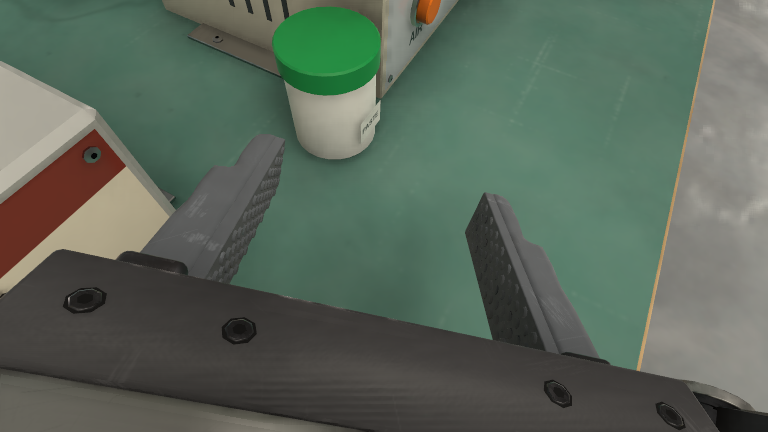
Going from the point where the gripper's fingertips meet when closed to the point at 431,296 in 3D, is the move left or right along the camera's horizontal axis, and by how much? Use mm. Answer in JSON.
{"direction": "right", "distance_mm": 26}

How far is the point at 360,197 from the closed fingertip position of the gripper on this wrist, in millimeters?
89

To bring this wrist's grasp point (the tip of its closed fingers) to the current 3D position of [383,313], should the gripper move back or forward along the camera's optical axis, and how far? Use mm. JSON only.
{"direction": "forward", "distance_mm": 53}

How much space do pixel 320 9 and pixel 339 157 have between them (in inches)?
3.26

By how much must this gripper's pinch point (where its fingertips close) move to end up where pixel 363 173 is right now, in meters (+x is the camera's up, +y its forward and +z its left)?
(0.016, 0.097, 0.012)

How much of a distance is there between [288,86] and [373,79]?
1.81 inches

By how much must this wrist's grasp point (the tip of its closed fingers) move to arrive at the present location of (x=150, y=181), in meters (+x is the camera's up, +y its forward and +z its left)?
(0.003, 0.005, 0.090)

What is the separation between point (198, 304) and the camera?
0.194 ft

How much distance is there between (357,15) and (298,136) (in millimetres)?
79

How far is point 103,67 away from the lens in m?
0.29

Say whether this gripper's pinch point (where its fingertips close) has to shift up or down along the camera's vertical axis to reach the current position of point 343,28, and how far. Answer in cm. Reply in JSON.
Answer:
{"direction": "up", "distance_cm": 8.8}

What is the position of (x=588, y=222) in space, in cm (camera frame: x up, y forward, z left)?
(-0.4, 23.7, -12.1)

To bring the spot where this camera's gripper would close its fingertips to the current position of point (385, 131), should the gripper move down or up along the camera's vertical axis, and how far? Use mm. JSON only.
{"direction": "up", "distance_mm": 46}

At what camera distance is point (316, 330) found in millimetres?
61

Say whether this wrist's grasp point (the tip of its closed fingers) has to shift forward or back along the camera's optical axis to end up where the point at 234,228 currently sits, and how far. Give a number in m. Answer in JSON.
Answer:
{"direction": "back", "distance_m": 0.056}

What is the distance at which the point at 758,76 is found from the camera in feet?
5.02

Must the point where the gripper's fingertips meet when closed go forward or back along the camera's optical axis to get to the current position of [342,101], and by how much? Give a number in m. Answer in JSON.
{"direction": "forward", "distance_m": 0.060}

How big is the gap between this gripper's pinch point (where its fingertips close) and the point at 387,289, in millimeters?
77

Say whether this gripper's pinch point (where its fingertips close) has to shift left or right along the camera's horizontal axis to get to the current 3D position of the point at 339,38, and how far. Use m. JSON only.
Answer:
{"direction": "left", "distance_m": 0.022}

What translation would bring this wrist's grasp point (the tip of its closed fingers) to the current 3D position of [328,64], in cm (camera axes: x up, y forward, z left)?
(6.4, 4.5, 2.6)
